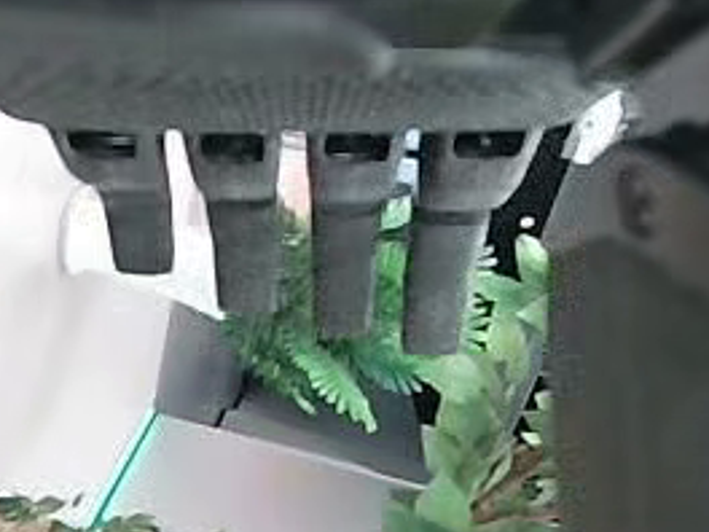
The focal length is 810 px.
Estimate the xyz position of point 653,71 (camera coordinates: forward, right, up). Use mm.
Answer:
(67, 22, 14)

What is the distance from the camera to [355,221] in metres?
0.154

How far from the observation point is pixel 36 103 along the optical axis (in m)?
0.075

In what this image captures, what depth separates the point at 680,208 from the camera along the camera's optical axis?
0.068 metres

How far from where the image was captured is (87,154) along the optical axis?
12.6 centimetres

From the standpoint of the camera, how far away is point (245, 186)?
0.152 meters

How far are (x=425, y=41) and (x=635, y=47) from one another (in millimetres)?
15

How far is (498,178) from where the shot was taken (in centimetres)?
13.8

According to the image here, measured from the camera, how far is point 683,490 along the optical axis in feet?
0.240

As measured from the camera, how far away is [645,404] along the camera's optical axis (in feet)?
0.248

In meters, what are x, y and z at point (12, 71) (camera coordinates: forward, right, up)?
(0.067, -0.028, 0.016)

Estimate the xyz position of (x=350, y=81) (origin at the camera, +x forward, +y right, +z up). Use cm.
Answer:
(7.1, -0.1, 1.5)

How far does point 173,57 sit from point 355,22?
1.5cm

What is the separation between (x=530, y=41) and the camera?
0.211 feet
